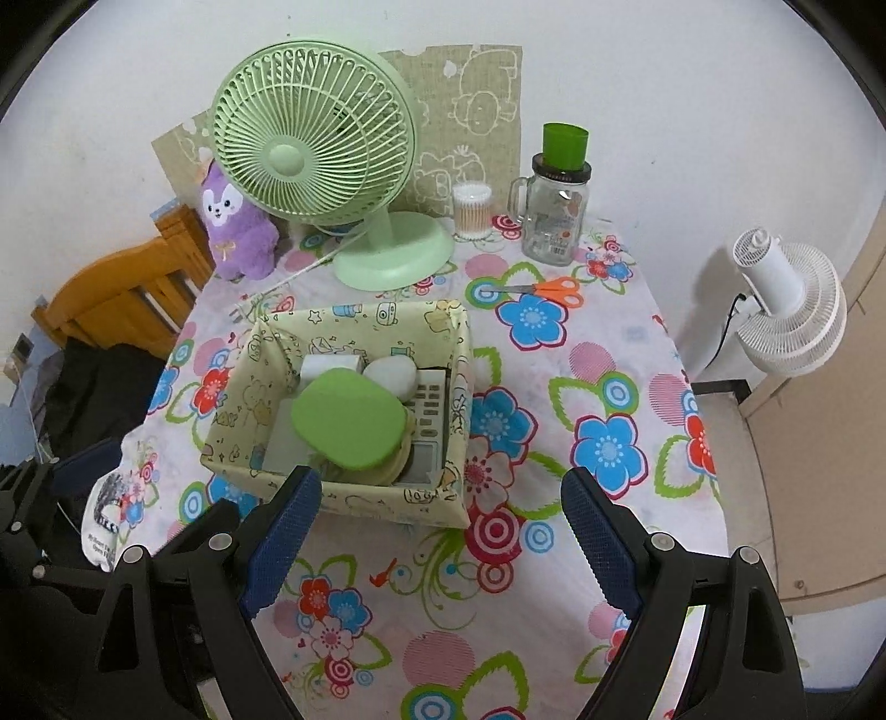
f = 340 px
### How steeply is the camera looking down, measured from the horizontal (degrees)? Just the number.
54

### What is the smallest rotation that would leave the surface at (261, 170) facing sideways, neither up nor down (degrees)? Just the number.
6

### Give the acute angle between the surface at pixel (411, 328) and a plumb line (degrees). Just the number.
6

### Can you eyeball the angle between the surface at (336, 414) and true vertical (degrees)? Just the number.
82

